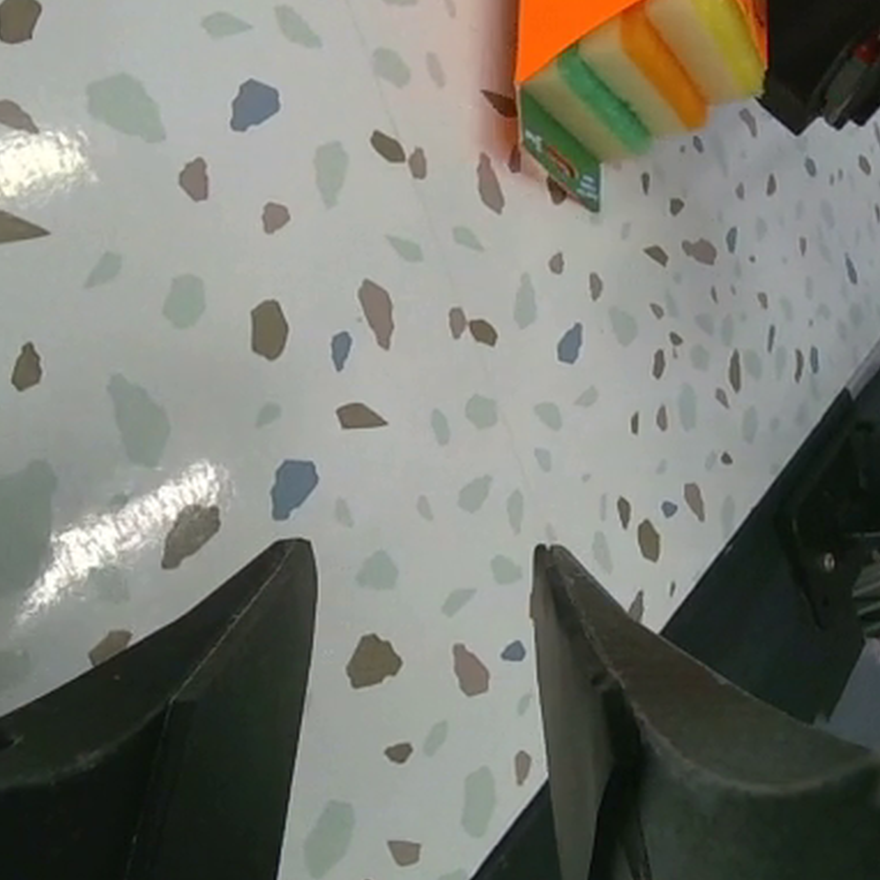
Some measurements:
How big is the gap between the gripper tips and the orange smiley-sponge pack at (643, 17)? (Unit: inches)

8.1 in

